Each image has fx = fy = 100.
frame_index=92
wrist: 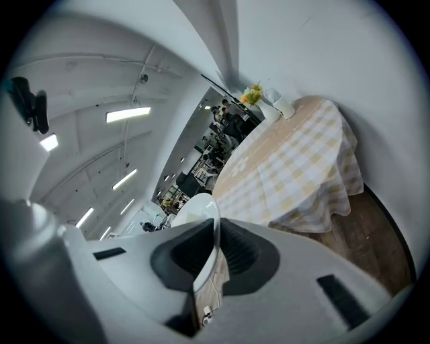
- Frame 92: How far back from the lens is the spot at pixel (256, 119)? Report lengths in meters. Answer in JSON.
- {"value_m": 1.24}
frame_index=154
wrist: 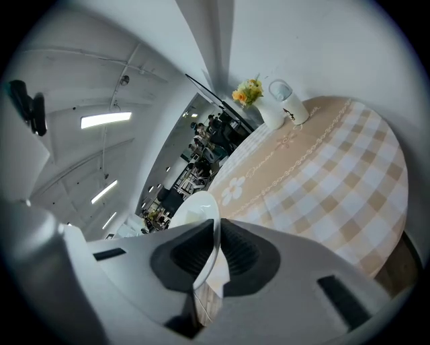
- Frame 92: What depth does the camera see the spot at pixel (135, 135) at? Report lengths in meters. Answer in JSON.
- {"value_m": 2.92}
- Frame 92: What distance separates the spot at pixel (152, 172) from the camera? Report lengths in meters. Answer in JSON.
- {"value_m": 4.55}
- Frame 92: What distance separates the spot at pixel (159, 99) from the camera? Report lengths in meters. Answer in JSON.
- {"value_m": 2.72}
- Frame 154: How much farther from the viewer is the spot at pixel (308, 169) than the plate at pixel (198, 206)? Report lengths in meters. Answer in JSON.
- {"value_m": 0.08}
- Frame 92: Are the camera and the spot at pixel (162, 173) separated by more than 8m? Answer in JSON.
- {"value": false}
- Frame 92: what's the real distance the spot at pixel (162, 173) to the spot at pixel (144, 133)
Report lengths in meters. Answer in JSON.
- {"value_m": 2.02}
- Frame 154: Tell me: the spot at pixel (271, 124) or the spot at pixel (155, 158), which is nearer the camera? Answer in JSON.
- {"value": "spot at pixel (271, 124)"}
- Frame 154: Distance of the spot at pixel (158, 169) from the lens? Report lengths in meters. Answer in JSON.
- {"value_m": 4.11}
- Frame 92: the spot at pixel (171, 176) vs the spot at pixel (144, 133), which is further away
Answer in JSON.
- {"value": "spot at pixel (171, 176)"}
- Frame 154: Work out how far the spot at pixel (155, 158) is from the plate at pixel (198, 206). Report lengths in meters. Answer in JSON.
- {"value_m": 4.01}
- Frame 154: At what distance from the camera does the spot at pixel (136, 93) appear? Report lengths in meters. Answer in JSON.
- {"value_m": 1.88}
